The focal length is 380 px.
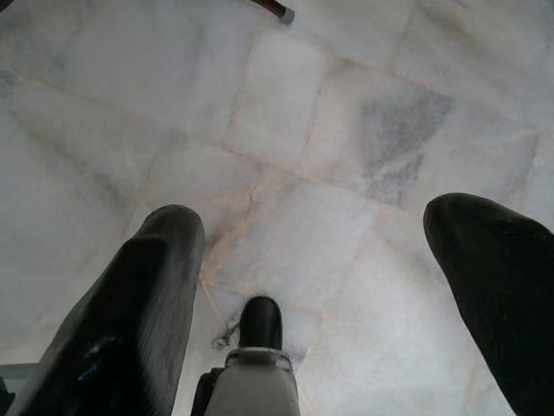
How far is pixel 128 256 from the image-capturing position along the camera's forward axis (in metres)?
0.068

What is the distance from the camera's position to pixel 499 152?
2.342ft

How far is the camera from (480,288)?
7.7 cm

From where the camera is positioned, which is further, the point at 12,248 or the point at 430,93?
the point at 430,93

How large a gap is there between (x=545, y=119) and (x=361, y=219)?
1.373ft

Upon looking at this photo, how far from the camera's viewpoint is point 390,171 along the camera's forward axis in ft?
2.286

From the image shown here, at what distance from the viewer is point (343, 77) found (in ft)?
2.356

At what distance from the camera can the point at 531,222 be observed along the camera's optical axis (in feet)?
0.249

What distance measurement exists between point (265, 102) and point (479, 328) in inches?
26.20

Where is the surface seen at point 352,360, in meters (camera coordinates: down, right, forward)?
(0.265, 0.131, 0.648)

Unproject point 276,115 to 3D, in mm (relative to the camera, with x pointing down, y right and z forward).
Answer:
(-174, -1, 700)

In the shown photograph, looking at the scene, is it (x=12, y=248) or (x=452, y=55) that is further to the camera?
(x=452, y=55)

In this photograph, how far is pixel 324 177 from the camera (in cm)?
68.8

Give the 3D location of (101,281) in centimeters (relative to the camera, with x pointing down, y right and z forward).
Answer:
(1.3, -3.1, 6.4)

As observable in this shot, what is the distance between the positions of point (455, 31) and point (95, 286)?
87.0cm

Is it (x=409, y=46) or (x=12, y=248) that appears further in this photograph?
(x=409, y=46)

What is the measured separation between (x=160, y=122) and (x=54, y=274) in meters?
0.325

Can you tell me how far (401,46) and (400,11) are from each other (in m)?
0.077

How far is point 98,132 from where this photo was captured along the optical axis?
2.227 feet

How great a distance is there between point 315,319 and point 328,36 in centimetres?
53.7

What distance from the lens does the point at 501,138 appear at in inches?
28.28
